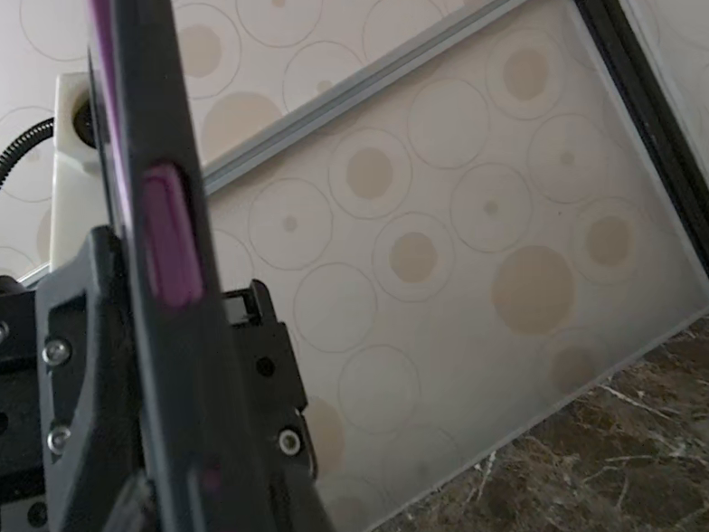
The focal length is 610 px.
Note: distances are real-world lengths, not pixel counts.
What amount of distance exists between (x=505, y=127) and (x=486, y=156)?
0.04 m

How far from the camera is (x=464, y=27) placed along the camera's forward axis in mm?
725

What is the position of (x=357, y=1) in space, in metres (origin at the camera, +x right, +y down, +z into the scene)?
(0.004, -0.297, 0.708)

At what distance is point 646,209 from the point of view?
858 mm

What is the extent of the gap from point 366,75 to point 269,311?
541mm

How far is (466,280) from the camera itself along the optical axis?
811 mm

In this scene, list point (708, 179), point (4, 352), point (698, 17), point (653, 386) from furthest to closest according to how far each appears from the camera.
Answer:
point (708, 179) → point (653, 386) → point (698, 17) → point (4, 352)

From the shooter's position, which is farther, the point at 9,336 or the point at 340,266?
the point at 340,266

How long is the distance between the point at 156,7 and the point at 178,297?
4.4cm

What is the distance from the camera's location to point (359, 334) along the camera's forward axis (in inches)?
30.96

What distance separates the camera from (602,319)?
87.0cm

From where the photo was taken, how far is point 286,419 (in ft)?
0.62

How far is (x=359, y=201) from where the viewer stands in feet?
2.48

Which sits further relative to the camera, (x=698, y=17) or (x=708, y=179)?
(x=708, y=179)

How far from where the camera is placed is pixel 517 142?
795mm

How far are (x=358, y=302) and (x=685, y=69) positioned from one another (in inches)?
17.44

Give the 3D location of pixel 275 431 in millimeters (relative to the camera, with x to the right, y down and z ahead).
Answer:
(-25, 44, 187)

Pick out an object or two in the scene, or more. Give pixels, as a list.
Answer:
- phone case [153, 40]
